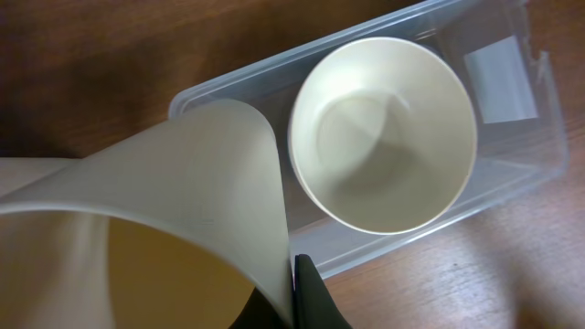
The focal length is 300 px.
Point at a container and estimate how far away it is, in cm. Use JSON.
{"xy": [473, 31], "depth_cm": 29.8}
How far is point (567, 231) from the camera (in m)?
0.39
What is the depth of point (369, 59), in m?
0.28
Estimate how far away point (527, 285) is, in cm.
38.7
